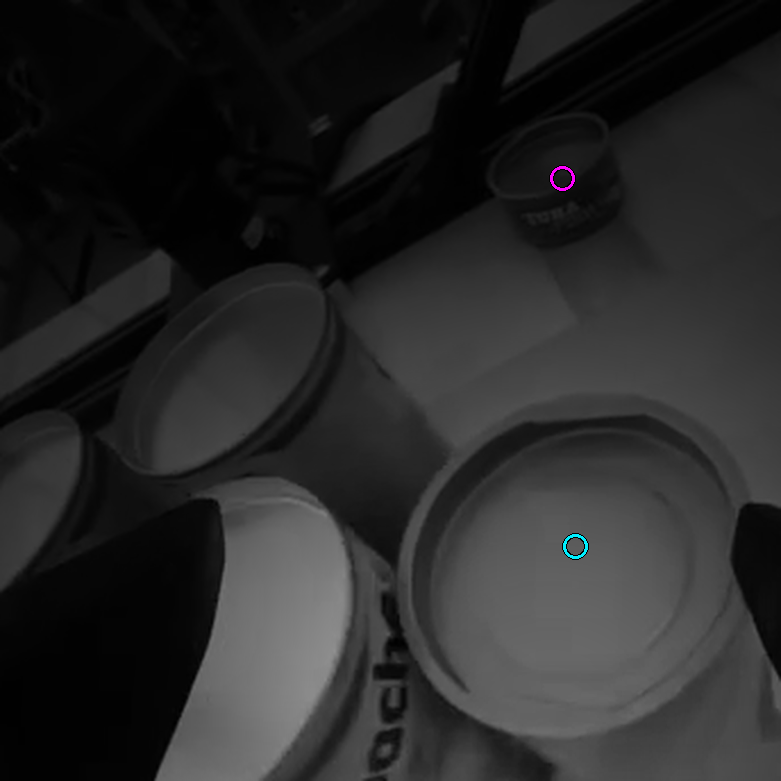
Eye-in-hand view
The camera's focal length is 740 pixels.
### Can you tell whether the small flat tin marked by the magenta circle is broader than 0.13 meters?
No

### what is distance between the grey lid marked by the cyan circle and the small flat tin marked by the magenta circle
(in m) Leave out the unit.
0.275

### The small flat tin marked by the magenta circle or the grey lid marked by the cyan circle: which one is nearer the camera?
grey lid

